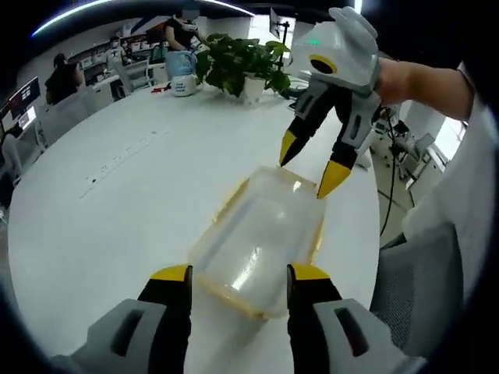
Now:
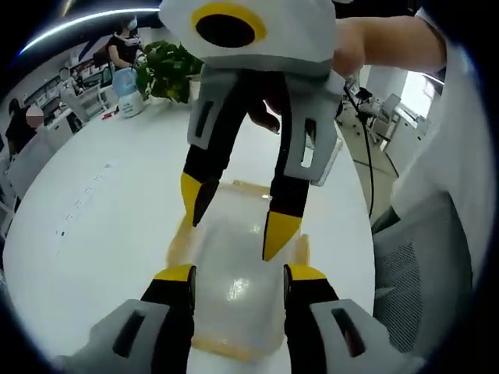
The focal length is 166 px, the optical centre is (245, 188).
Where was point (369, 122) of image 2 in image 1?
[401, 157]
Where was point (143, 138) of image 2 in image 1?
[193, 117]
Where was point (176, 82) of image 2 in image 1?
[232, 76]
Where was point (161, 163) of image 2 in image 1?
[208, 141]
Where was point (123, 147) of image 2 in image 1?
[172, 120]
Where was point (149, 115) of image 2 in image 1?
[199, 99]
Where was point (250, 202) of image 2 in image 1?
[284, 188]
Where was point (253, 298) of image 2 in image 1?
[268, 270]
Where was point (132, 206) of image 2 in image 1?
[175, 170]
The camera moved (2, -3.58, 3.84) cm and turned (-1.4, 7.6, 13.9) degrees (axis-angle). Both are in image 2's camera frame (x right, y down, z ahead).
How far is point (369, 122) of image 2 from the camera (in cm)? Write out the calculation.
In image 1: (401, 157)
Lens distortion: too large to triangulate
Depth ~ 232.5 cm
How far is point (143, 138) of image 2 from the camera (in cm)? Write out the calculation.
In image 1: (193, 117)
Lens distortion: too large to triangulate
Depth ~ 39.1 cm
